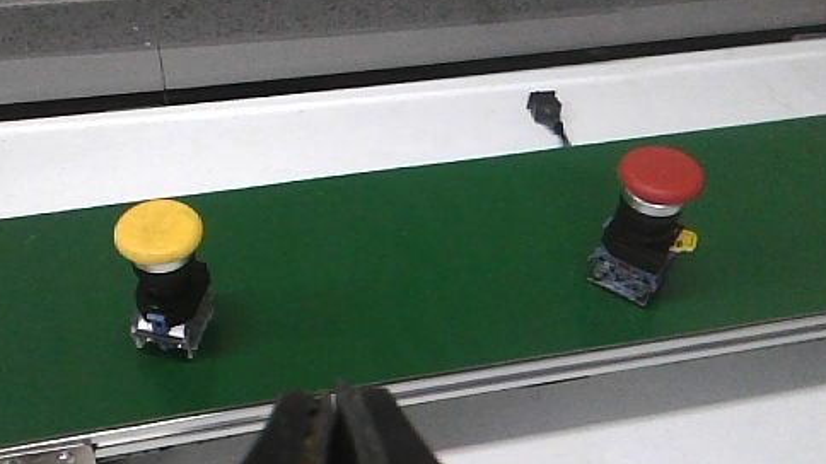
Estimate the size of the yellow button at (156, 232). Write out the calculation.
True size ≈ 3.7 cm
Endpoints: (115, 232), (202, 232)
Apparent size = 202 - 115 = 87 px
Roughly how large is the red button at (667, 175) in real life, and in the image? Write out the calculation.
True size ≈ 3.7 cm
Endpoints: (620, 175), (703, 175)
Apparent size = 703 - 620 = 83 px
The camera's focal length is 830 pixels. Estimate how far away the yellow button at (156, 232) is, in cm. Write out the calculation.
Depth = focal length × true size / apparent size = 830 × 3.7 / 87 = 35.3 cm
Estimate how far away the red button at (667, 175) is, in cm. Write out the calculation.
Depth = focal length × true size / apparent size = 830 × 3.7 / 83 = 37.0 cm
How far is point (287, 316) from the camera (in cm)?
42.4
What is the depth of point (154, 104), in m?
0.660
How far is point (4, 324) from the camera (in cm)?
41.6
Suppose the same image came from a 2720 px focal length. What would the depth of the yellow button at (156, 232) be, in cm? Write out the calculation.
Depth = focal length × true size / apparent size = 2720 × 3.7 / 87 = 115.7 cm
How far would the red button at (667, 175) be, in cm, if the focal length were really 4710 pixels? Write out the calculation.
Depth = focal length × true size / apparent size = 4710 × 3.7 / 83 = 210.0 cm
